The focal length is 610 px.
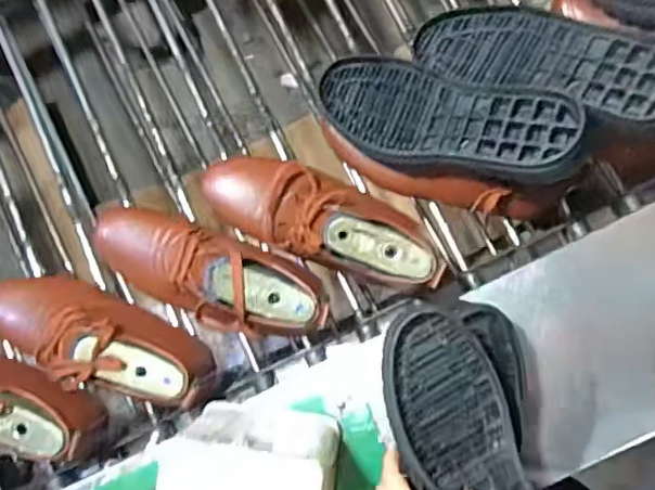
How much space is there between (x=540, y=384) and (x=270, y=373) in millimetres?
301

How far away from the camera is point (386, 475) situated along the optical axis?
1.886 feet

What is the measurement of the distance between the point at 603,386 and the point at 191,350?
0.45 meters

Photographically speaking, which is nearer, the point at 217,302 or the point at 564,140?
the point at 564,140

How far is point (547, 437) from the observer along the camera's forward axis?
637 mm

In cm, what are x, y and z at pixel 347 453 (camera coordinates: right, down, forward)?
(2.1, 22.3, 65.3)

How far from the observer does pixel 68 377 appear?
61.6 cm

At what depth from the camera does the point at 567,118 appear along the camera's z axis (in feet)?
1.82

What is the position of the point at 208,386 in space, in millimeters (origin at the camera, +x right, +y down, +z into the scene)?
(-129, 154, 665)

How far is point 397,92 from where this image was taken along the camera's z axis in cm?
65.3

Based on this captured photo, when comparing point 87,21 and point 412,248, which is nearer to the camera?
point 412,248

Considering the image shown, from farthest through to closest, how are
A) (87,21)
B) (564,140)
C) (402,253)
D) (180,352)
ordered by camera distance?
(87,21)
(180,352)
(402,253)
(564,140)

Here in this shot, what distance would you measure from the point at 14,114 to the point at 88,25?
0.21 metres

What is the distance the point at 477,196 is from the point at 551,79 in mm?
137

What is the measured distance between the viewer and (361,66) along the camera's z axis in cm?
68.0

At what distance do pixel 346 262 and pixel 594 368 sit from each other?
292mm

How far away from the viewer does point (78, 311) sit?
2.087 feet

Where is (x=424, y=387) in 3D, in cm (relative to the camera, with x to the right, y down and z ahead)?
(9.0, 13.2, 56.6)

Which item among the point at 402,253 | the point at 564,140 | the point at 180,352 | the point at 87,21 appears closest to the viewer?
the point at 564,140

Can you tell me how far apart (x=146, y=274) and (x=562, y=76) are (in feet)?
1.62

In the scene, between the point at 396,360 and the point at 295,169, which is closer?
the point at 396,360

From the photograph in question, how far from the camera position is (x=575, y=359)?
650mm

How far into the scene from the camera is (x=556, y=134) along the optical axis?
0.54 metres
